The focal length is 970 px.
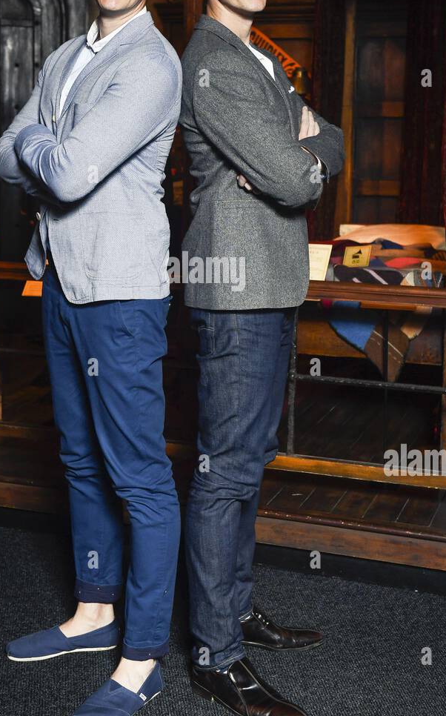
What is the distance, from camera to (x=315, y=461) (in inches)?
141

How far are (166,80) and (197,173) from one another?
0.28 metres

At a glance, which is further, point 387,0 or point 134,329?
point 387,0

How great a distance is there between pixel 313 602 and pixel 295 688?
573 millimetres

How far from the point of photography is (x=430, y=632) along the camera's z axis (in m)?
3.06

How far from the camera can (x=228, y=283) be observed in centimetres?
237

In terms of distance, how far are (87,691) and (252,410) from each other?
0.89 m

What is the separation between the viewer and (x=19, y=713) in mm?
2520

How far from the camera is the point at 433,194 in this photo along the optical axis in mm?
5975

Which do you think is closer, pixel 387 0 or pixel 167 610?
pixel 167 610

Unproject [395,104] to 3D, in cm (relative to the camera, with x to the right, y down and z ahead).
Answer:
(113, -166, 632)

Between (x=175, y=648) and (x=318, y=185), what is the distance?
4.69ft

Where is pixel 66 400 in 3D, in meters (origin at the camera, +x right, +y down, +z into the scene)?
(-0.42, 0.11, 2.59)

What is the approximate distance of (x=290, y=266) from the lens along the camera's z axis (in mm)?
2448

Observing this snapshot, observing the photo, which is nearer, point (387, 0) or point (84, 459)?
point (84, 459)

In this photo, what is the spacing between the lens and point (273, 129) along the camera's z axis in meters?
2.27

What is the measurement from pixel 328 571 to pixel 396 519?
1.01ft

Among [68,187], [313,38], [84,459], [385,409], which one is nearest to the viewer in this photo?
[68,187]

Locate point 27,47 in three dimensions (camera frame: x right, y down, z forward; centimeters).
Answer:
(-139, -219, 674)

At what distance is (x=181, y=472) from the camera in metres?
3.83

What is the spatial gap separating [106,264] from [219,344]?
357 millimetres

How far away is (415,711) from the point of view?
2.59m

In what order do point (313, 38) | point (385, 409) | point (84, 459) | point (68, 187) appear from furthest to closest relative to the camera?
point (313, 38) → point (385, 409) → point (84, 459) → point (68, 187)
